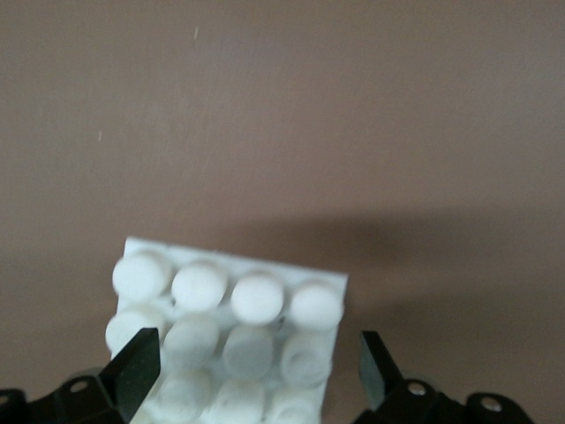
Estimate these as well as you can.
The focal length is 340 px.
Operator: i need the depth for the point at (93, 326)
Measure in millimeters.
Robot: About 200 mm from the camera.
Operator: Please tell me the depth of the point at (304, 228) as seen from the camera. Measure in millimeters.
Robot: Estimated at 194 mm.
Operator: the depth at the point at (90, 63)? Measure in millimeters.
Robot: I'd say 188 mm.
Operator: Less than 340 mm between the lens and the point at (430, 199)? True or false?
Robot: true
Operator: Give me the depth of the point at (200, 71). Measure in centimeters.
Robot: Maybe 19 cm.
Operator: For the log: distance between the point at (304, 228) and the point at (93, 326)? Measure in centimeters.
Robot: Somewhere around 14 cm.
